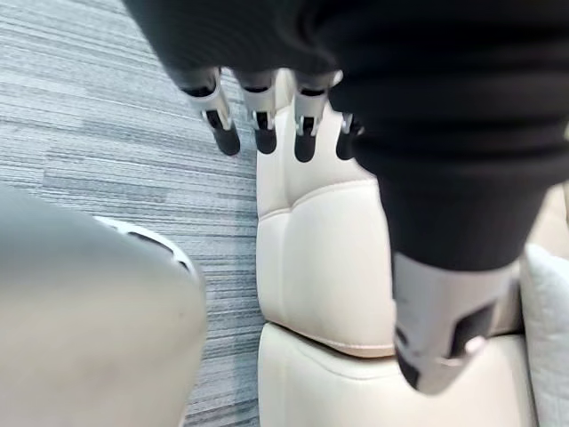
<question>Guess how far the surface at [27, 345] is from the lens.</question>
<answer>12.1 cm.</answer>
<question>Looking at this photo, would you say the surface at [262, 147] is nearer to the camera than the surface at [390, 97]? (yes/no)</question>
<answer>No.</answer>
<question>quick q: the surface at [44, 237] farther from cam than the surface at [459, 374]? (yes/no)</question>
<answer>Yes.</answer>
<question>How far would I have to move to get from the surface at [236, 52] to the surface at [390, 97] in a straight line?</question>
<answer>4.6 cm.</answer>
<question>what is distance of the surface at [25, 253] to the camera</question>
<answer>12.7 cm.</answer>
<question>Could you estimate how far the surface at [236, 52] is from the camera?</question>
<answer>7.2 cm.</answer>
